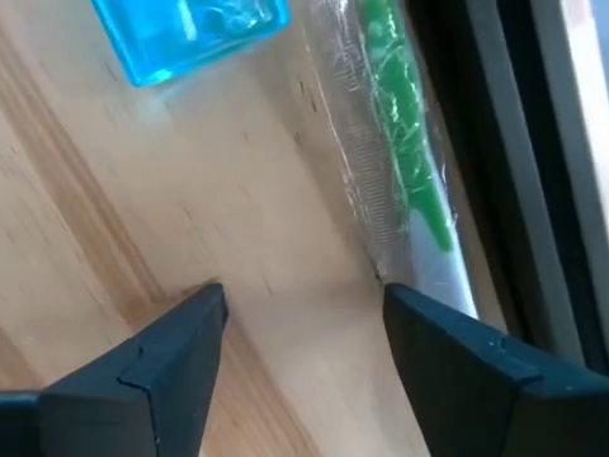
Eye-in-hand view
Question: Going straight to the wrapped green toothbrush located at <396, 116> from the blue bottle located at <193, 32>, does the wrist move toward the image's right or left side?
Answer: Right

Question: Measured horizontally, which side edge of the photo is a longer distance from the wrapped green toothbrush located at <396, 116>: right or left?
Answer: Left

